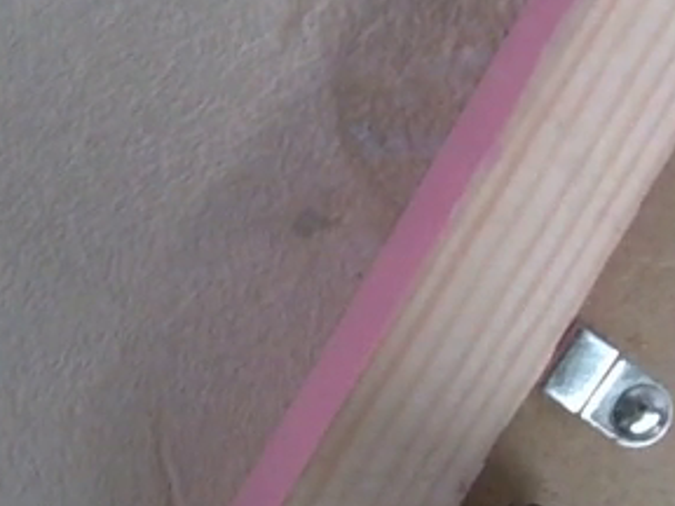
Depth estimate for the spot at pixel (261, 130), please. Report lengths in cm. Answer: 10.0 cm
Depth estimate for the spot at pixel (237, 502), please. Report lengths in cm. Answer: 10.1 cm
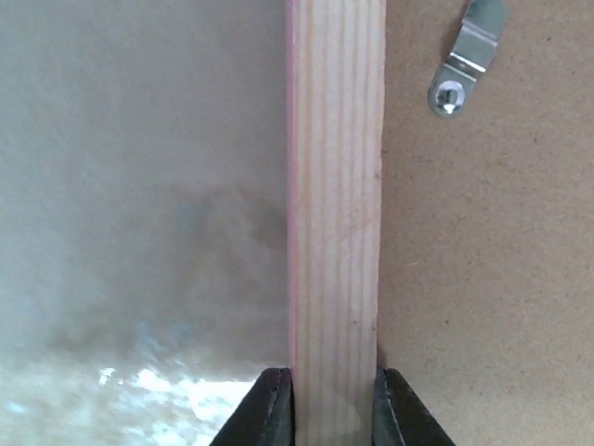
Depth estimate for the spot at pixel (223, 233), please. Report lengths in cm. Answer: 10.9 cm
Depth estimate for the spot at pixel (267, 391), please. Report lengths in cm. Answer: 7.7 cm
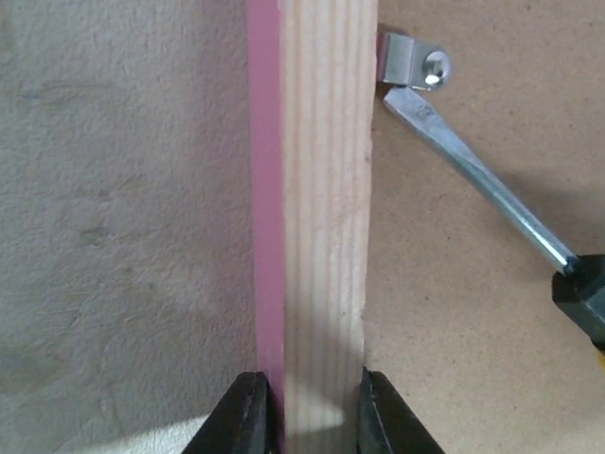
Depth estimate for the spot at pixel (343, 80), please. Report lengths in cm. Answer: 6.8 cm
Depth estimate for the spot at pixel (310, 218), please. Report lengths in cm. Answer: 7.1 cm
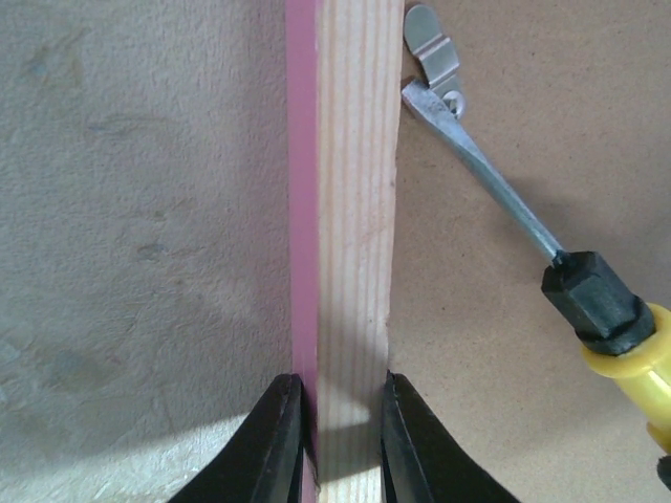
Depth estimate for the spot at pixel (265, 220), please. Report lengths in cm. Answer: 8.7 cm
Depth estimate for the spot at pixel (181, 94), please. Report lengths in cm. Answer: 7.5 cm
